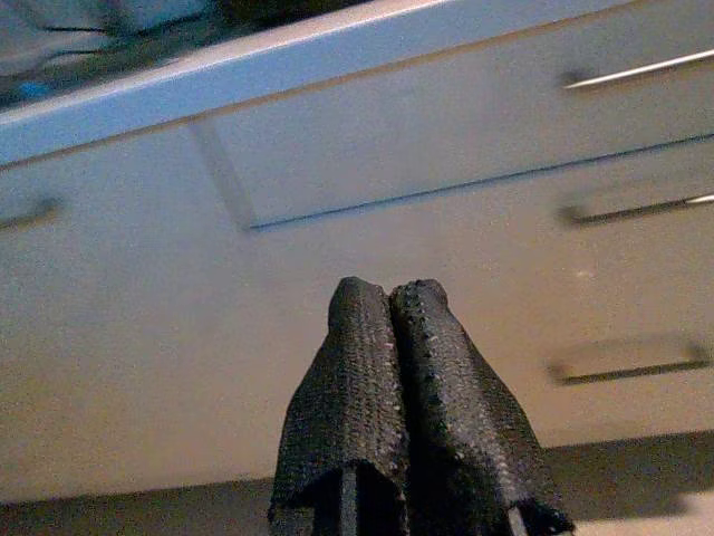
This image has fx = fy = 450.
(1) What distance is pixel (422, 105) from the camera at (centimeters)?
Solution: 40.0
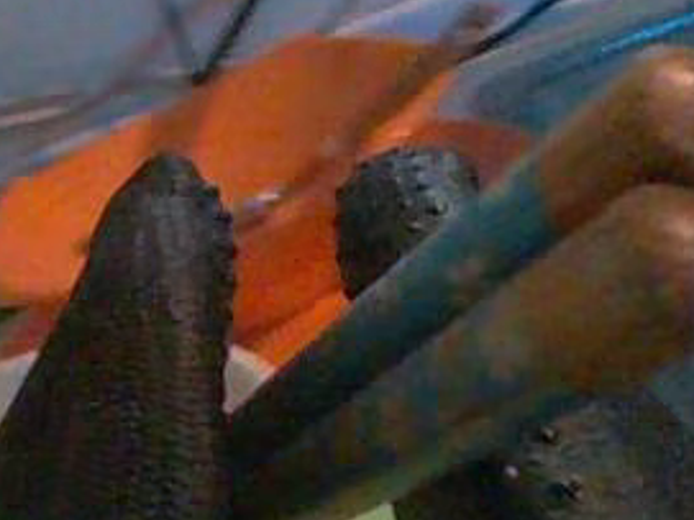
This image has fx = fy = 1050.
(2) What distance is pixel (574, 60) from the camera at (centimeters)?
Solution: 48.0
